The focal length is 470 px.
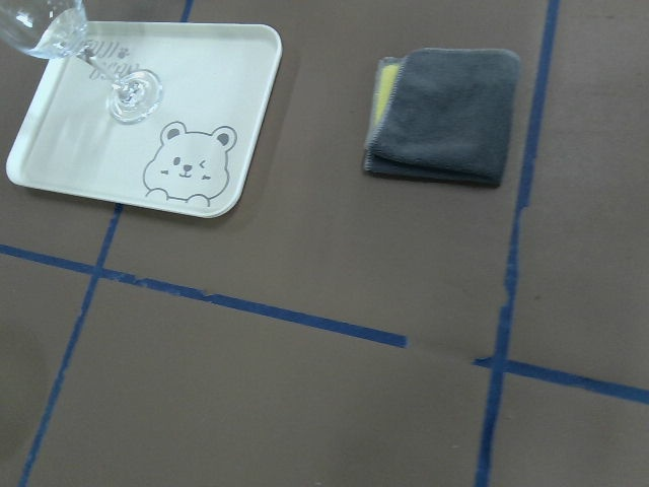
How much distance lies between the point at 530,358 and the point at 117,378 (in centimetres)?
36.8

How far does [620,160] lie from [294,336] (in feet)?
1.010

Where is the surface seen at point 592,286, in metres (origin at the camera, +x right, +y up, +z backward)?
(0.205, -0.034, -0.360)

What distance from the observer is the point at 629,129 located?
38.7 centimetres

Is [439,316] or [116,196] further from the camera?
[116,196]

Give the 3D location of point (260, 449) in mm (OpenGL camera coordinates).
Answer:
(-55, -174, -392)

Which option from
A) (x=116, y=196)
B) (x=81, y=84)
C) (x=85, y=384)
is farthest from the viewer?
(x=81, y=84)

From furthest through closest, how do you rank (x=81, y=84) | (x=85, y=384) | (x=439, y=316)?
(x=81, y=84) → (x=85, y=384) → (x=439, y=316)

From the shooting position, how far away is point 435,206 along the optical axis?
1.352 ft

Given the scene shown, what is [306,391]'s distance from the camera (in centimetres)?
39.6

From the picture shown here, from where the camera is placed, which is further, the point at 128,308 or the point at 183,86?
the point at 183,86

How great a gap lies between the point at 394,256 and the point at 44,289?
374 millimetres

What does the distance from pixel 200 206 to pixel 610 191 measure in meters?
0.369

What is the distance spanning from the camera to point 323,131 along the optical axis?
463 millimetres

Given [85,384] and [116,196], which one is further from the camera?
[116,196]

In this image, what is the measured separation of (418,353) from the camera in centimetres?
38.1

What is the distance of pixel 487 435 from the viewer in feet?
1.152

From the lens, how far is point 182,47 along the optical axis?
21.39 inches

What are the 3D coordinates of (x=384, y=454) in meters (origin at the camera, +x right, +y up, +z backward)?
(0.046, -0.166, -0.366)

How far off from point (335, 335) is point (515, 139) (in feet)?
0.761

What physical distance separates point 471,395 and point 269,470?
175mm

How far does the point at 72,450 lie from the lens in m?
0.437

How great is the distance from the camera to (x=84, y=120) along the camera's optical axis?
55.1 centimetres
